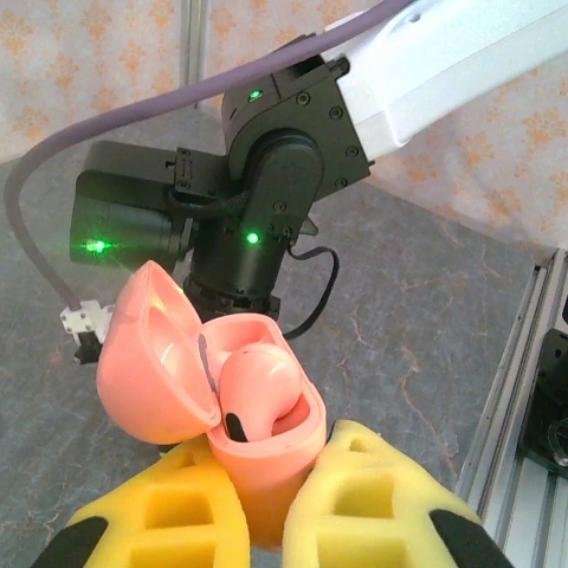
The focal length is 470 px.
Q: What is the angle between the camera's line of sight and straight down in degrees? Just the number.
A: 49
